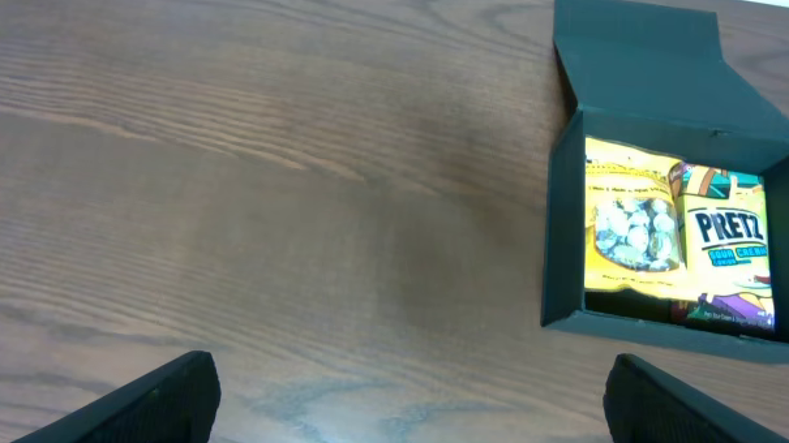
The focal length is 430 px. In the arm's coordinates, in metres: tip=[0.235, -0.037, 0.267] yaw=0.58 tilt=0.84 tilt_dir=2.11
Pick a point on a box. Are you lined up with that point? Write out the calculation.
Box: pixel (659, 97)
Spot straight below the gripper: (392, 392)
Offset right in the image: about 0.248 m
Offset up in the image: about 0.265 m
Image right, in the arm's axes = (cos(yaw), sin(yaw)) = (cos(0.58), sin(0.58)) = (0.836, 0.548)
Image up, in the arm's axes = (-sin(yaw), cos(yaw)) = (-0.548, 0.836)
Move = offset right * image right + offset up * image up = 0.248 * (0.836, 0.548) + 0.265 * (-0.548, 0.836) = (0.062, 0.357) m
New position = tip + move = (0.235, -0.037) + (0.062, 0.357) = (0.297, 0.320) m
Distance to move = sqrt(0.062^2 + 0.357^2) = 0.362 m
Lined up (within 0.02 m)? 0.362 >= 0.02, so no
